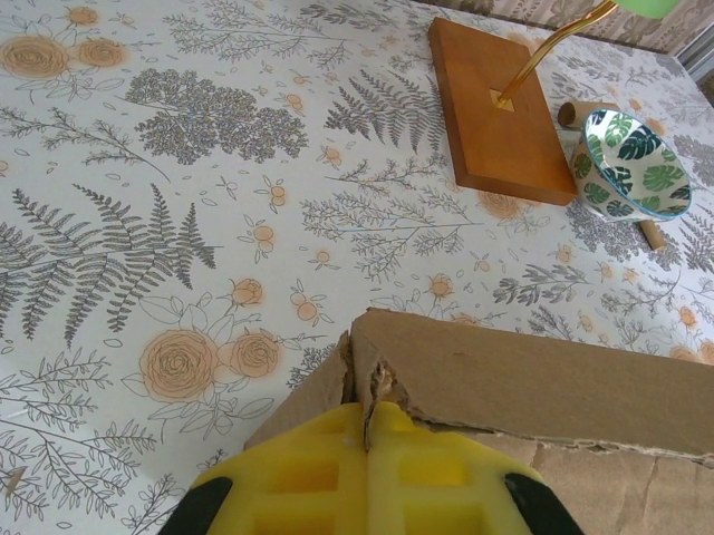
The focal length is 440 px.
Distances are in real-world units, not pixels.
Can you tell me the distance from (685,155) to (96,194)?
2.116ft

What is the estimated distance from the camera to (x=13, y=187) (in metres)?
0.250

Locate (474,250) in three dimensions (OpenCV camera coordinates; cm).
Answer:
(9.1, -1.4, 34.9)

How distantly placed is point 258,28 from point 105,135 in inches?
6.92

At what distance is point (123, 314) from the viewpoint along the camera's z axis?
240 mm

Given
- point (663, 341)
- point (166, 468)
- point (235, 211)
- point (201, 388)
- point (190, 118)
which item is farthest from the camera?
point (663, 341)

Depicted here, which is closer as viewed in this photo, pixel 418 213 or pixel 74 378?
pixel 74 378

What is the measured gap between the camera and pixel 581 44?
58.8cm

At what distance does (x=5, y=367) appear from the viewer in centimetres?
21.1

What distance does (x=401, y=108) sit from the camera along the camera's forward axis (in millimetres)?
398

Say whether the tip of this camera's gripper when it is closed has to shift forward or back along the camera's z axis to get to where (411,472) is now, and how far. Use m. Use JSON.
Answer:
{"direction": "back", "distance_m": 0.022}

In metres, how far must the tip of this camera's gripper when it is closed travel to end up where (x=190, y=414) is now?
0.169

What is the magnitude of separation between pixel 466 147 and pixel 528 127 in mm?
90

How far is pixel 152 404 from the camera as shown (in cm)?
22.5

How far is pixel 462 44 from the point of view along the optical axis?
0.449m

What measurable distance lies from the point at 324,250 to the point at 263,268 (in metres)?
0.044

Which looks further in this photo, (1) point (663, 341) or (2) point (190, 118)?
(1) point (663, 341)

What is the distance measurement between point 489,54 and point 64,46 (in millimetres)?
385

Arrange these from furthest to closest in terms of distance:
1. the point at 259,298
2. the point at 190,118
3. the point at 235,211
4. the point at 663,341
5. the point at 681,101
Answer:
the point at 681,101 > the point at 663,341 > the point at 190,118 > the point at 235,211 > the point at 259,298

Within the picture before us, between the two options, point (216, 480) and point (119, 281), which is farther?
point (119, 281)

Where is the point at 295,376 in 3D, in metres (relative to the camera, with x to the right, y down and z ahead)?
(-0.039, 0.064, 0.256)

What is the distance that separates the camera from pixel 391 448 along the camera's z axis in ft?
0.233

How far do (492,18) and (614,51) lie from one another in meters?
0.211

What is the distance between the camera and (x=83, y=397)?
21.6cm

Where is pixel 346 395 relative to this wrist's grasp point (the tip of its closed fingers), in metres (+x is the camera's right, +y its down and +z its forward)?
(-0.006, -0.001, 0.021)

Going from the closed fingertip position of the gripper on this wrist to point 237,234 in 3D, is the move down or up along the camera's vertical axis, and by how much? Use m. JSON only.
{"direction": "up", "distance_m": 0.056}

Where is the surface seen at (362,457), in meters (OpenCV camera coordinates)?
(0.000, 0.030, 0.069)
